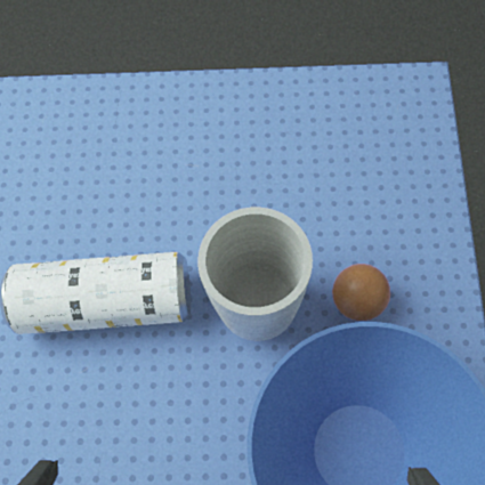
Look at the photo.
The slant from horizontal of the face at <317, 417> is 52 degrees.
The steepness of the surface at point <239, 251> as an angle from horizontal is 87 degrees.
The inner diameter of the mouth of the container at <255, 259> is 2.5in.
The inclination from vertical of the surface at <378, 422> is 90 degrees.
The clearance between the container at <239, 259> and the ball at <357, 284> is 1.0in.
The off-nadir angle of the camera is 21 degrees.
